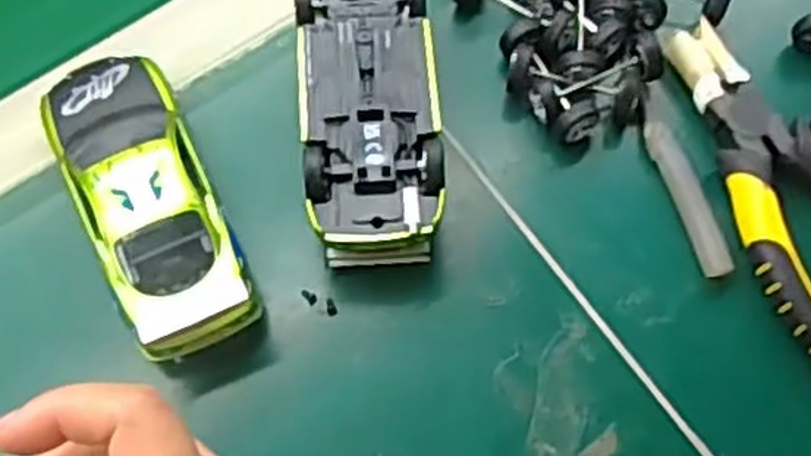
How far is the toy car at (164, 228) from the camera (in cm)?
37.5
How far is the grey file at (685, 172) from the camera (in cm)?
38.9
